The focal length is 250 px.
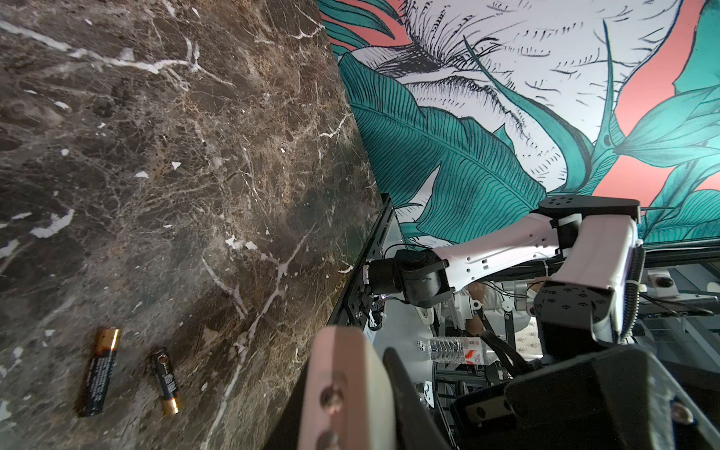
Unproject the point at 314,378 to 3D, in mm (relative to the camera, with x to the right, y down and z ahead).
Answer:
(-9, 36, 60)

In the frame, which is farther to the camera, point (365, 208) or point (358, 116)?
point (358, 116)

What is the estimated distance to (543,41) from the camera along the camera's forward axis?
1.644 feet

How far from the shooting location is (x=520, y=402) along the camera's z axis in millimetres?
143

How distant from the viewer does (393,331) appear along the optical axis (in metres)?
0.58

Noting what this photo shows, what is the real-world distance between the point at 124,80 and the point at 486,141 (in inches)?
25.70

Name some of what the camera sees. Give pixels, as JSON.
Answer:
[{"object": "water bottle", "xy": [456, 350]}]

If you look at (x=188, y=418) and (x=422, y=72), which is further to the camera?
(x=422, y=72)

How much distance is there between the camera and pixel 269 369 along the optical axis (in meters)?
0.27

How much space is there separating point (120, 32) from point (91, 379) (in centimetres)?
23.0

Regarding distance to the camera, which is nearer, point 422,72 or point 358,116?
point 422,72

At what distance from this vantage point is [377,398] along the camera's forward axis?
59mm

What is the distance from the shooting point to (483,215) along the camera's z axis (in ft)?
2.26

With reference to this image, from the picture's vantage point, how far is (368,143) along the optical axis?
27.58 inches

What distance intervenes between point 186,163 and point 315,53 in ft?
1.22

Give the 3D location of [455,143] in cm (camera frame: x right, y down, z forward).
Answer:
(25.7, -17.3, 63.2)

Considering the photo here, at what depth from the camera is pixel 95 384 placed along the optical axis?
0.478ft

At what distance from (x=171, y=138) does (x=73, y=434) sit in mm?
193
